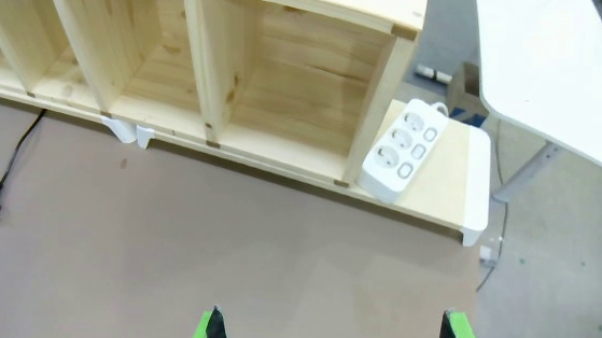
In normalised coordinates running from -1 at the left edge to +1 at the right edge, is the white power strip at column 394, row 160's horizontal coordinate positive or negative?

Positive

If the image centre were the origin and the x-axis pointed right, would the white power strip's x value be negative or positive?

Positive

